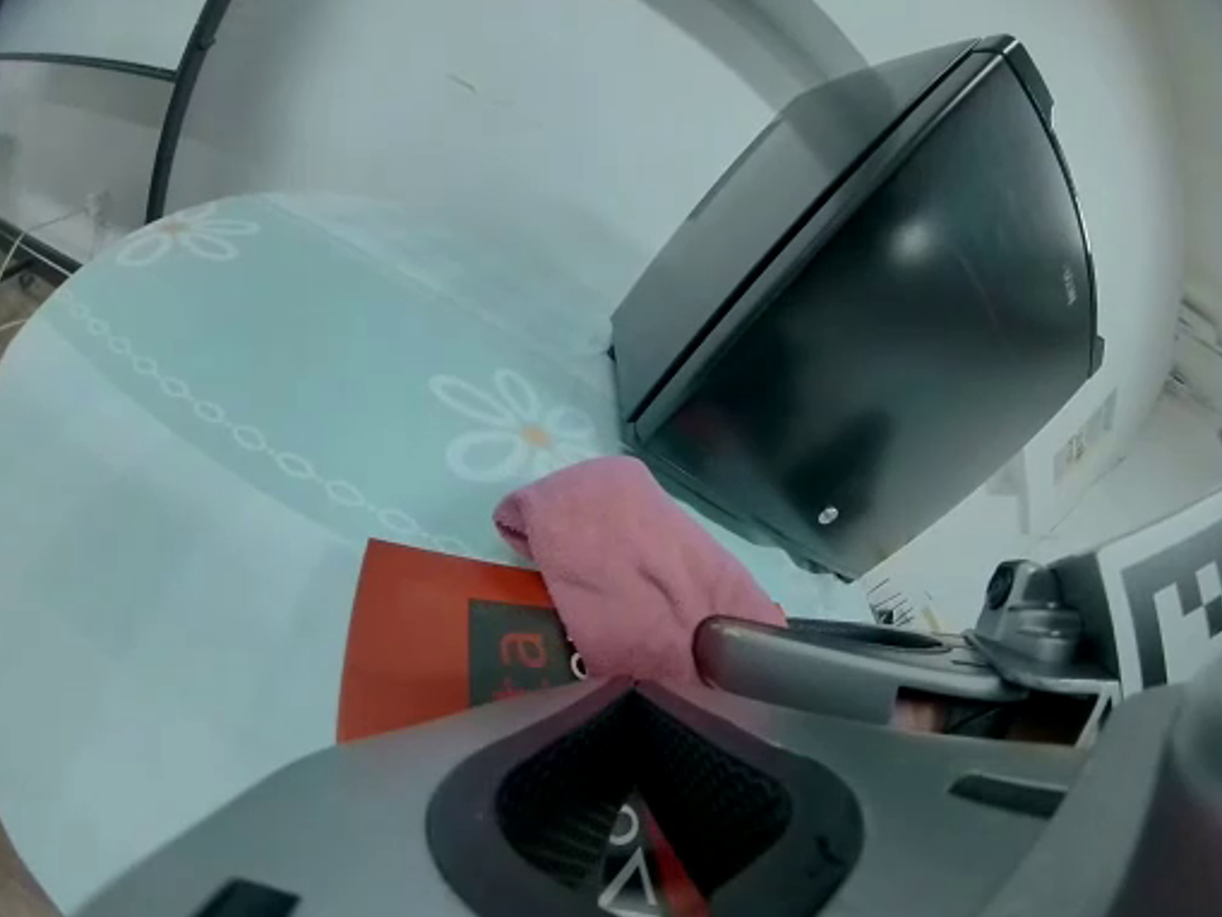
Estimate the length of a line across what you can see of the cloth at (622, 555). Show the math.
Actual size ~ 8.7 cm
Opposite edges: (560, 471), (695, 655)
Size in the image = sqrt((695 - 560)**2 + (655 - 471)**2) = 228 px
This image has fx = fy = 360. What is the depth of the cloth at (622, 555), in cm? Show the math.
Depth = focal length * actual size / size in the image = 360 * 8.7 / 228 = 13.7 cm
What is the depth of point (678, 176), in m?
0.585
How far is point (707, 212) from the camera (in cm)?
38.0
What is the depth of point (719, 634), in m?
0.117
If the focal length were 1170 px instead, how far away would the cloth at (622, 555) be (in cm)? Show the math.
Depth = focal length * actual size / size in the image = 1170 * 8.7 / 228 = 44.6 cm
